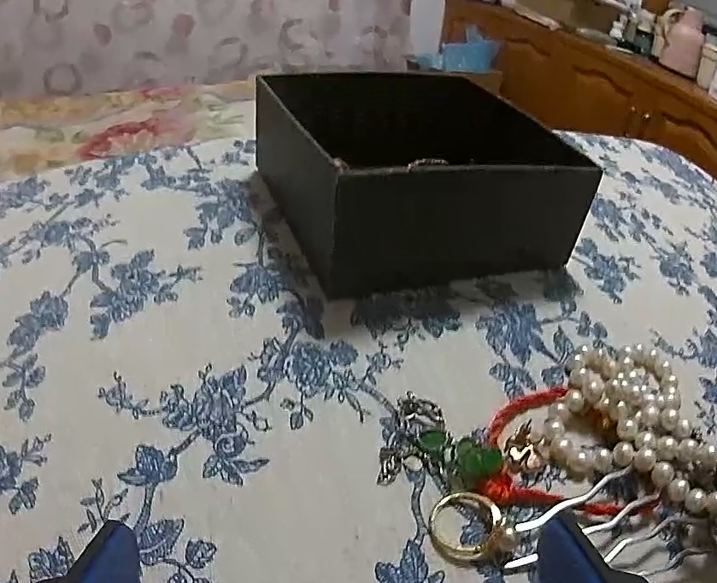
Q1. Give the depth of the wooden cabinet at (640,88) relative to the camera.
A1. Maybe 1352mm.

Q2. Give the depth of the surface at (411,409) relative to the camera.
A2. Maybe 172mm.

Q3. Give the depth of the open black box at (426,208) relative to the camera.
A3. Maybe 197mm.

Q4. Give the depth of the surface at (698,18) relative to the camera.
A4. Maybe 1306mm.

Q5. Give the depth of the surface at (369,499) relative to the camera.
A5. Maybe 144mm.

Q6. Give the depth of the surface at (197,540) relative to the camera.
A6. Maybe 127mm.

